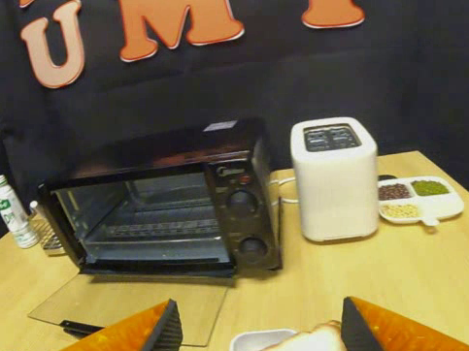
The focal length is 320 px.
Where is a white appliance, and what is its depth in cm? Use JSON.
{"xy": [330, 142], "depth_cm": 42.8}
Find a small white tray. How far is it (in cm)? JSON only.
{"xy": [249, 343], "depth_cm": 25.2}
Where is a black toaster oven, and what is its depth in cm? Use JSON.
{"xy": [162, 207], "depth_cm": 52.5}
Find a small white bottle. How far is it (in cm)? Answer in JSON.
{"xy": [11, 209], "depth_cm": 52.0}
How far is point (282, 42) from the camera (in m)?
0.691
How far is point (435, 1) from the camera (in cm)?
58.4
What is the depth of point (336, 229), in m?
0.428
